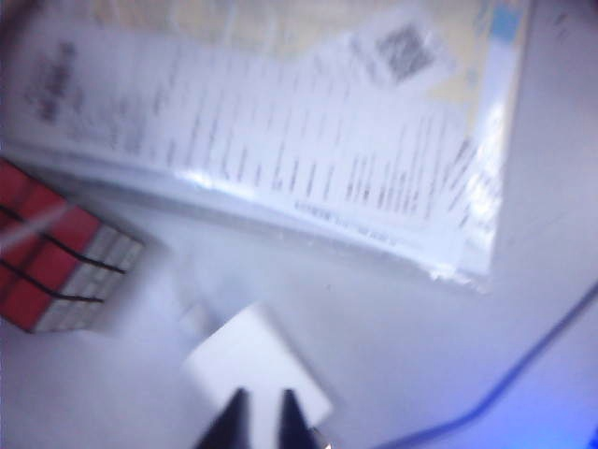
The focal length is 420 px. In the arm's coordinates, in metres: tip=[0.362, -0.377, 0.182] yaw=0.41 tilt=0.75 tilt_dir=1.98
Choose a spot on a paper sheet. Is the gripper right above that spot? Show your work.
Paper sheet: pixel (279, 122)
Spot straight below the gripper: (287, 356)
Error right in the image ≈ -0.009 m
Error up in the image ≈ 0.135 m
Image right, in the arm's axes = (cos(yaw), sin(yaw)) = (cos(0.41), sin(0.41)) = (0.917, 0.399)
Image up, in the arm's axes = (-sin(yaw), cos(yaw)) = (-0.399, 0.917)
Move = error right × image right + error up × image up = -0.009 × (0.917, 0.399) + 0.135 × (-0.399, 0.917) = (-0.062, 0.120) m
Goal = tip + move = (0.362, -0.377) + (-0.062, 0.120) = (0.300, -0.257) m
Distance to move = √((-0.062)² + 0.120²) = 0.135 m
Lined up (within 0.02 m)? 0.135 ≥ 0.02, so no
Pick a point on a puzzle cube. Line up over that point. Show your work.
Puzzle cube: pixel (58, 263)
Spot straight below the gripper: (287, 356)
Error right in the image ≈ -0.101 m
Error up in the image ≈ 0.041 m
Image right, in the arm's axes = (cos(yaw), sin(yaw)) = (cos(0.41), sin(0.41)) = (0.917, 0.399)
Image up, in the arm's axes = (-sin(yaw), cos(yaw)) = (-0.399, 0.917)
Move = error right × image right + error up × image up = -0.101 × (0.917, 0.399) + 0.041 × (-0.399, 0.917) = (-0.109, -0.003) m
Goal = tip + move = (0.362, -0.377) + (-0.109, -0.003) = (0.253, -0.380) m
Distance to move = √((-0.109)² + (-0.003)²) = 0.109 m
Already lined up (within 0.02 m)? 0.109 ≥ 0.02, so no
